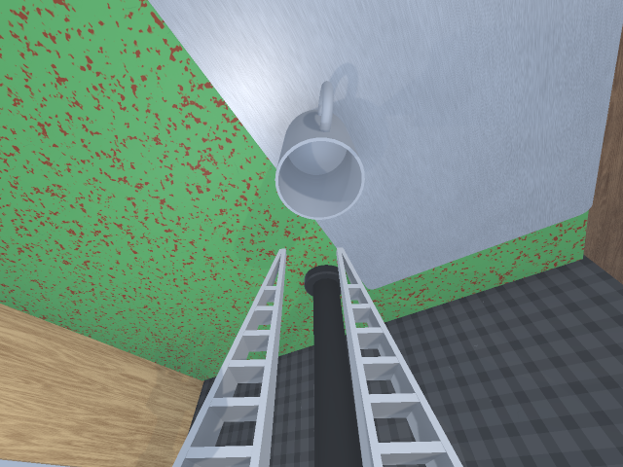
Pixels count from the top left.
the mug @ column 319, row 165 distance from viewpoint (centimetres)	33.6
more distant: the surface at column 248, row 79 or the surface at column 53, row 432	surface at column 53, row 432
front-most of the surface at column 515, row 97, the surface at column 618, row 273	surface at column 515, row 97
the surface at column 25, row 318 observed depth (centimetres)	56.6
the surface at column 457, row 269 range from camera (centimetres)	48.6
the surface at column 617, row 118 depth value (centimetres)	94.2
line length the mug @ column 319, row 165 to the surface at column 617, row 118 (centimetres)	141.2
